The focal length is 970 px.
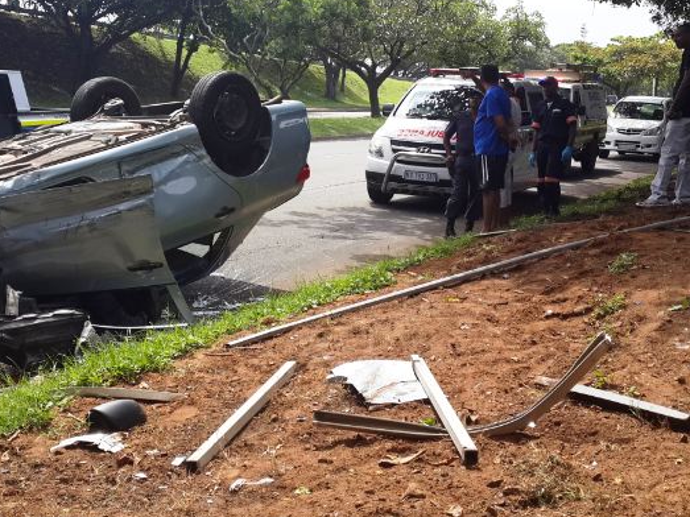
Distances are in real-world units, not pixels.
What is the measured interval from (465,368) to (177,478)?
1666 millimetres

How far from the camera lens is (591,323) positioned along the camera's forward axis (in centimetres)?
559

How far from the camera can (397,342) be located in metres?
5.48

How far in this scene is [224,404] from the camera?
15.6ft

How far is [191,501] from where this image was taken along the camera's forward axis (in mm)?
3767

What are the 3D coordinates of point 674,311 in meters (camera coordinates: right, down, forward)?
(1.76, 0.28, 5.46)

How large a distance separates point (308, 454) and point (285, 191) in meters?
4.18

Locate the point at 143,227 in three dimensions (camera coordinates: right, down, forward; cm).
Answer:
(-139, -21, 665)

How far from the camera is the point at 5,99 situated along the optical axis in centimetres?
1181

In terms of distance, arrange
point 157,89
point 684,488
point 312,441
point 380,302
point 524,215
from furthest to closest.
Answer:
point 157,89 > point 524,215 > point 380,302 > point 312,441 > point 684,488

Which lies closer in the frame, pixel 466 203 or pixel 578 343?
pixel 578 343

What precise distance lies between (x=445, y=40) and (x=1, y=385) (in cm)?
3697

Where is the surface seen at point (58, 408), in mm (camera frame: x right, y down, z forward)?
(-1391, 727, 4718)

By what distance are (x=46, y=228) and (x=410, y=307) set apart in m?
2.43

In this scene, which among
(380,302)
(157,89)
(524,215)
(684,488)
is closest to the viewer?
(684,488)

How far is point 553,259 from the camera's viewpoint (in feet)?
24.6

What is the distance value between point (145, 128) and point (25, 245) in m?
1.60

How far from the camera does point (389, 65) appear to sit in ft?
135

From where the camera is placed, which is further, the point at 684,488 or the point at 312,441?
the point at 312,441

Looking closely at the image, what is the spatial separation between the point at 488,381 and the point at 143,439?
5.41ft

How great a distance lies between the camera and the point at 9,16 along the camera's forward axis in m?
35.1

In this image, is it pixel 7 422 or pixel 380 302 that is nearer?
pixel 7 422

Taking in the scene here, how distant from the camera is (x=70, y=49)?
35.5 metres
